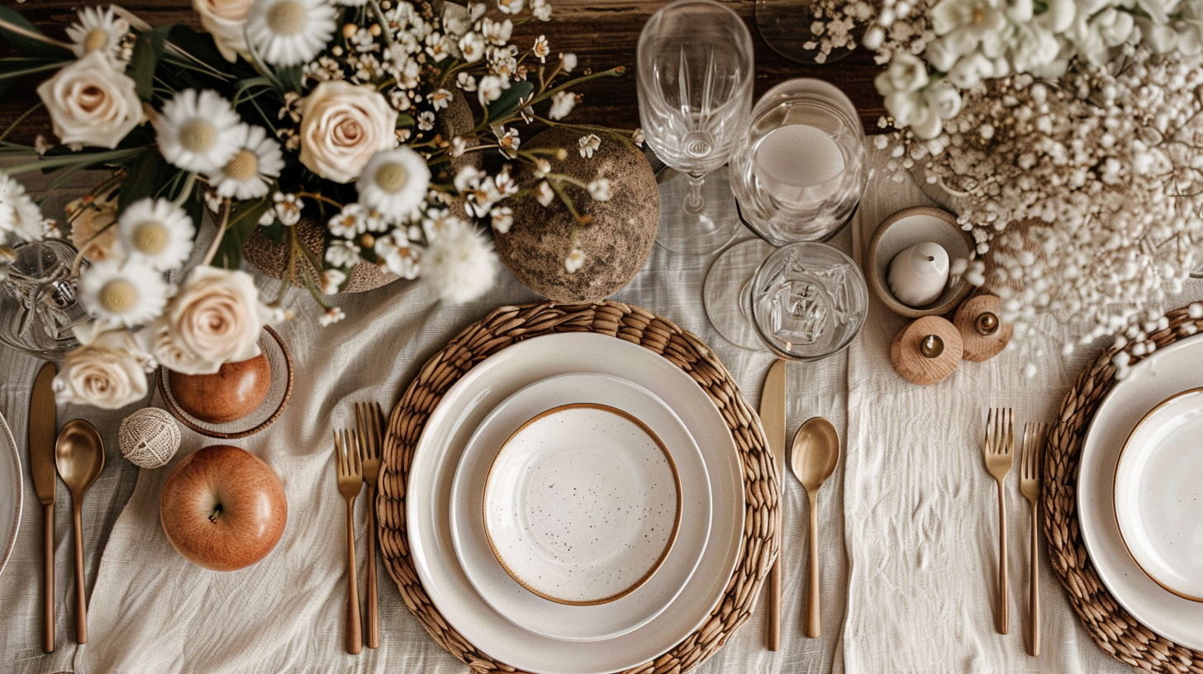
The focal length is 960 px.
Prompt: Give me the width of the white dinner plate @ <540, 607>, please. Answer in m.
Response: 0.211 m.

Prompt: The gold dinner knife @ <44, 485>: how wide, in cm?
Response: 1.8 cm.

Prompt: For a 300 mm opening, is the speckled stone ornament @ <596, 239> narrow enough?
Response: Yes.

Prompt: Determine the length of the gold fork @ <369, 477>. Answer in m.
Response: 0.203 m.

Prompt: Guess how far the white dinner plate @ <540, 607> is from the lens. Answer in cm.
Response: 76.7 cm.

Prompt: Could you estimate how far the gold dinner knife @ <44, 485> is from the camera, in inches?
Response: 30.5 in.

